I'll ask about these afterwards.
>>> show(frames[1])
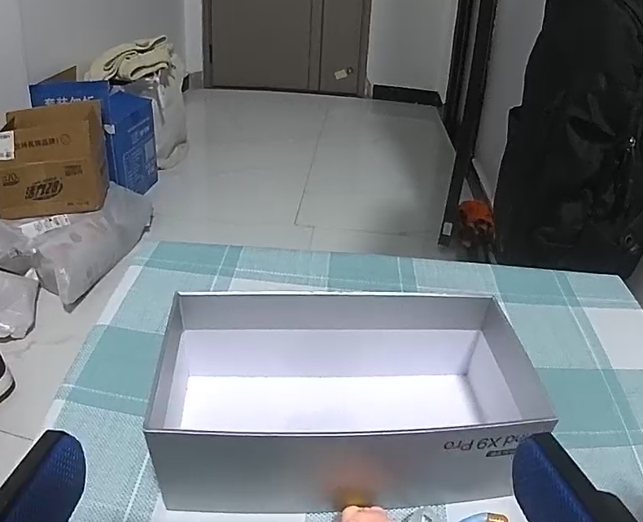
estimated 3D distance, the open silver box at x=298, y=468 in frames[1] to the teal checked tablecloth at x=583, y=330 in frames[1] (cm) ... 27.1
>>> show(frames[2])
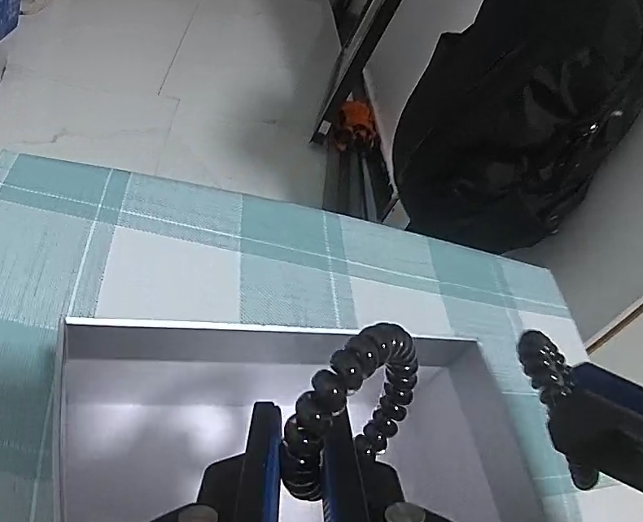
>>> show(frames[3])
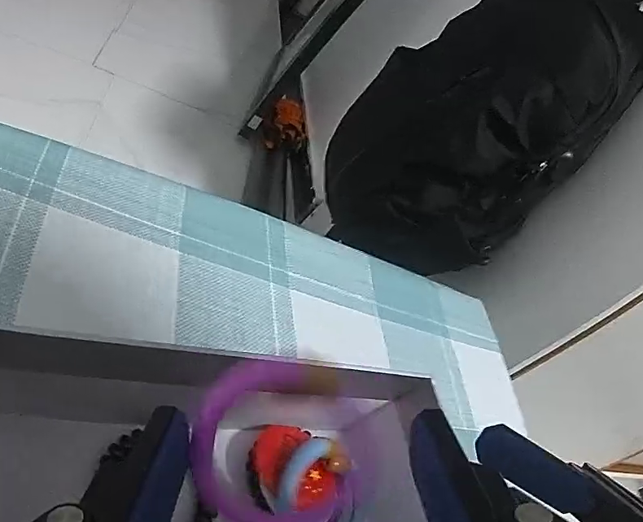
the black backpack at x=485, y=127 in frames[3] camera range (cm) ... 48.2
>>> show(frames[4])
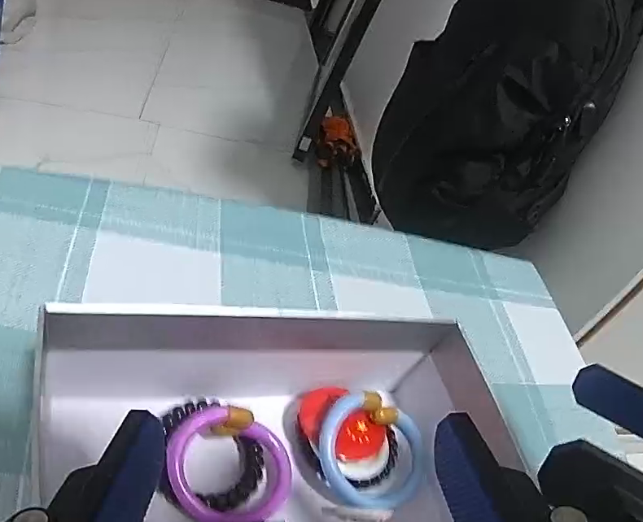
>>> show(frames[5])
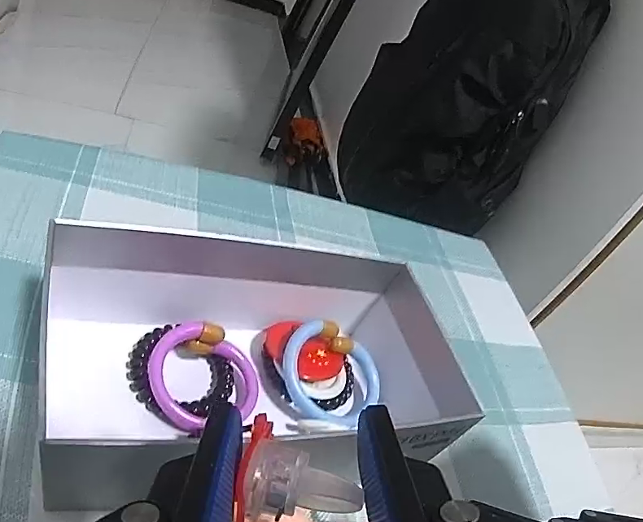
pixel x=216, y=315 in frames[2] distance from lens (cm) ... 25.4
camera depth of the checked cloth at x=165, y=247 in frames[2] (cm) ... 26.9
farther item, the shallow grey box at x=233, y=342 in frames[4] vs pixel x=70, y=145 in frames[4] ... pixel x=70, y=145 in frames[4]
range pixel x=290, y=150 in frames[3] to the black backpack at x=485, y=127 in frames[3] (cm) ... 70.5
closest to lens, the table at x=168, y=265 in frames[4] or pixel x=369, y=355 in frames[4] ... pixel x=369, y=355 in frames[4]
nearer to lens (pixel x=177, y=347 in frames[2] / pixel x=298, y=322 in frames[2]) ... pixel x=177, y=347 in frames[2]
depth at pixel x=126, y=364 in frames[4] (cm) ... 18.3
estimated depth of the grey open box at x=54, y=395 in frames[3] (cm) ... 14.8
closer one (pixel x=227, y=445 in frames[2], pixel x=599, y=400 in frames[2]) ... pixel x=599, y=400 in frames[2]
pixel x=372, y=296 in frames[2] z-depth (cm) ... 31.3
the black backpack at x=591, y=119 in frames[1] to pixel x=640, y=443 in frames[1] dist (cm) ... 37.0
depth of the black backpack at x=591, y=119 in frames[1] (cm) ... 48.9
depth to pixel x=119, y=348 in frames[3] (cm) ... 13.6
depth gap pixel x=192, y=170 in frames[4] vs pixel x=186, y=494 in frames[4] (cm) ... 87.7
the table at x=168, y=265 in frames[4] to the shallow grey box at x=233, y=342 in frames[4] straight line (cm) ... 9.7
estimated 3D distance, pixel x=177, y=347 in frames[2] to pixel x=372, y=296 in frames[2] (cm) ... 16.1
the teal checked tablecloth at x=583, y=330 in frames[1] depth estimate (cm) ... 35.7
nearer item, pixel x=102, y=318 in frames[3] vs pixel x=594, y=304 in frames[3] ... pixel x=102, y=318 in frames[3]
